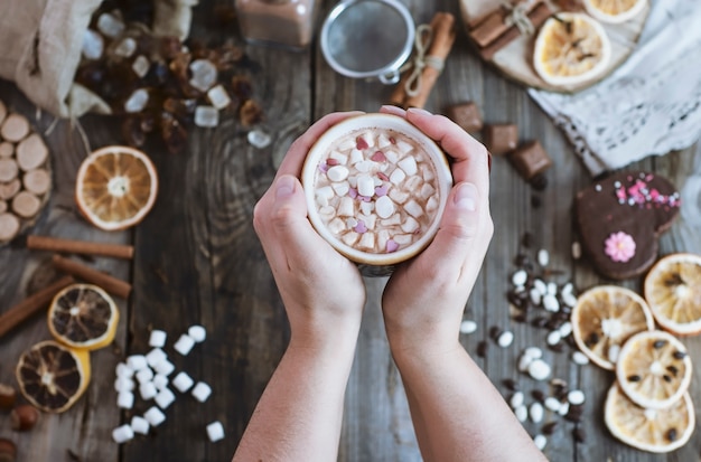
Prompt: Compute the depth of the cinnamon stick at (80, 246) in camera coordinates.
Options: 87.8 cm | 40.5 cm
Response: 87.8 cm

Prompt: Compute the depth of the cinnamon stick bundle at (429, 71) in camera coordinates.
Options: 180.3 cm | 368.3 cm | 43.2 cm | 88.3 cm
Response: 88.3 cm

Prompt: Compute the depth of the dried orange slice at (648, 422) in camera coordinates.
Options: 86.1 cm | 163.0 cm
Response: 86.1 cm

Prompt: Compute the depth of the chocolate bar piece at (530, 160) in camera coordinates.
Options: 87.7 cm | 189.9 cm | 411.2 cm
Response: 87.7 cm

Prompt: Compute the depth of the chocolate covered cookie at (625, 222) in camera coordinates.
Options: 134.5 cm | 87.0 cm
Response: 87.0 cm

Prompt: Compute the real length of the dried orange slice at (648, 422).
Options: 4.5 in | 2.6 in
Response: 2.6 in

